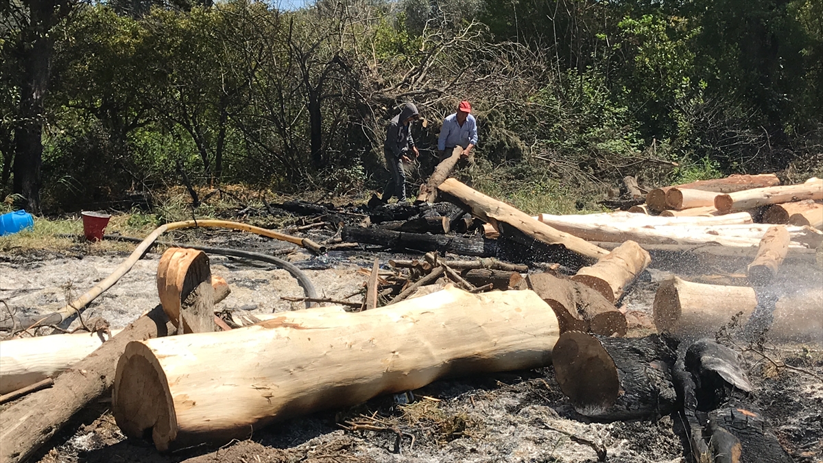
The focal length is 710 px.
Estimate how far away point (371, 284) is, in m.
5.11
